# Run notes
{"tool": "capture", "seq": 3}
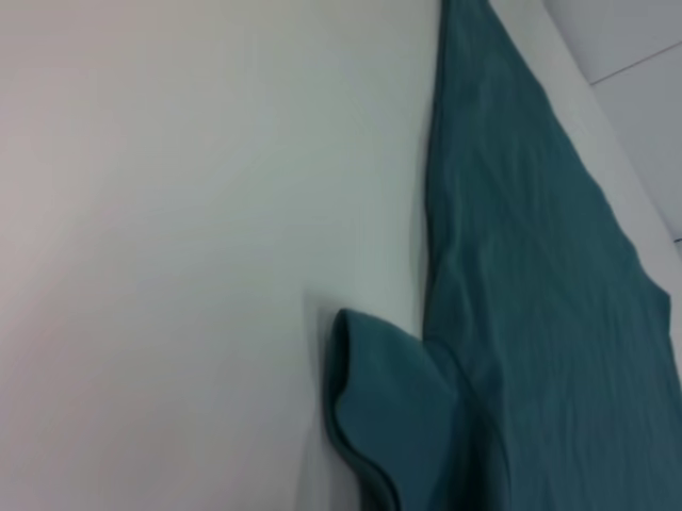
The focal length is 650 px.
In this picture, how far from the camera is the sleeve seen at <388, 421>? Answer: 23.6 cm.
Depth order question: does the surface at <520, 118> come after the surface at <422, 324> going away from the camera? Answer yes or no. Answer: Yes.
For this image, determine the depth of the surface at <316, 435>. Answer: 20.9 cm.
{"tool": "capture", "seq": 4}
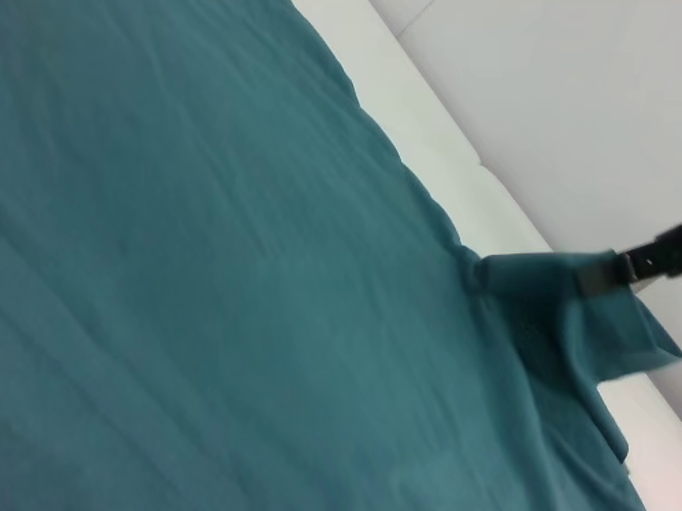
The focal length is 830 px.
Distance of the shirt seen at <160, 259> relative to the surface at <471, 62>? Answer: 64.8 cm.
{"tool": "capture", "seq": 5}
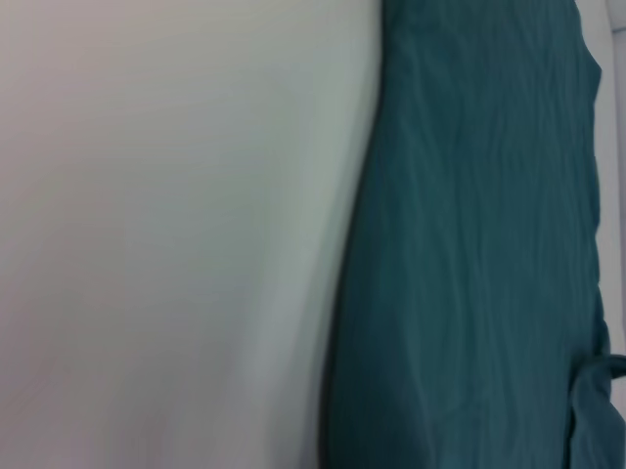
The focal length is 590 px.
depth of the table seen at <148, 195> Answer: 14.2 cm.
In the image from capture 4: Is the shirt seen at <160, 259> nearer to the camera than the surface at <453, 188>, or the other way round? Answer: The shirt seen at <160, 259>.
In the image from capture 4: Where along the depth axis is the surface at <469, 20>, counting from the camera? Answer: 89.7 cm.
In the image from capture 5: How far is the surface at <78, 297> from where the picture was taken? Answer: 12.3 cm.
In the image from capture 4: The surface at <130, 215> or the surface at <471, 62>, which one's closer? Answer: The surface at <130, 215>.
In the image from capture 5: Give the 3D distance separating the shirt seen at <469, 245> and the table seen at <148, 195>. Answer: 21.6 cm.
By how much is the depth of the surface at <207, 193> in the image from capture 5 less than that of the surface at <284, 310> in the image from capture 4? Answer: 20.9 cm.
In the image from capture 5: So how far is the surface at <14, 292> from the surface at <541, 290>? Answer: 40.3 cm.
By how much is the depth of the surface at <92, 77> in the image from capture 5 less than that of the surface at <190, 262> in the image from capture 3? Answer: 5.8 cm.
